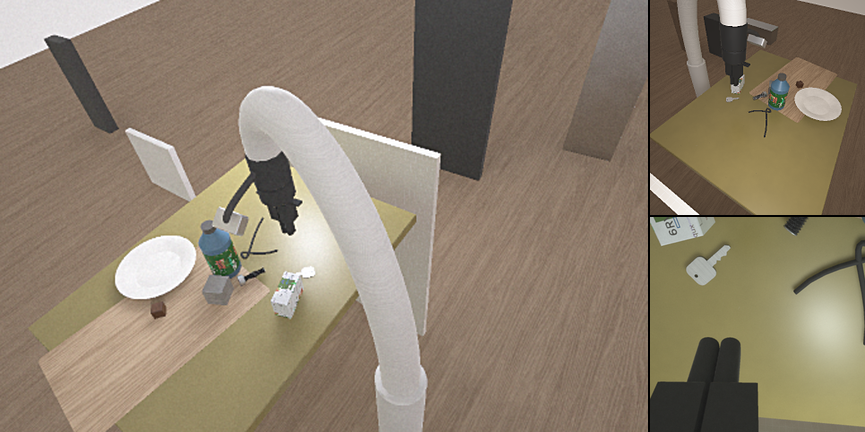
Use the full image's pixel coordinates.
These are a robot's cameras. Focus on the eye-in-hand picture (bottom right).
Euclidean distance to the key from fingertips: 0.111 metres
